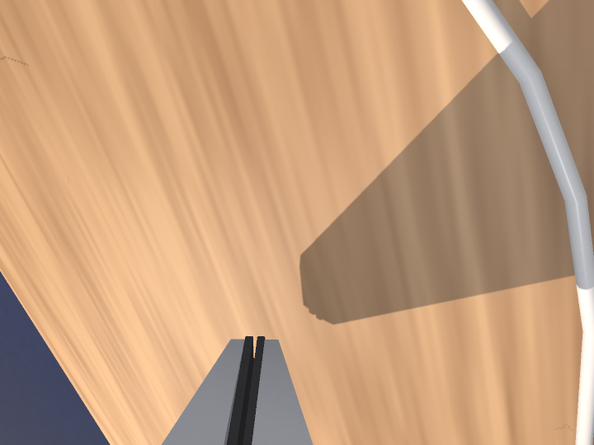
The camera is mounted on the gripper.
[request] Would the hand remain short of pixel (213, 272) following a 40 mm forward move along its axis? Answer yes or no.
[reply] No
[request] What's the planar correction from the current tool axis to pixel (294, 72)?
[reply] Move the gripper 11 mm right and 73 mm up.
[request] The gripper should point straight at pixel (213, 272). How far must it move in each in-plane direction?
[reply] Move the gripper 15 mm left and 14 mm up.
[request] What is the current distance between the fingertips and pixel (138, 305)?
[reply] Something like 62 mm.
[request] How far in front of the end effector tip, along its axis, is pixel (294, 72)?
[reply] Close to 5 mm.
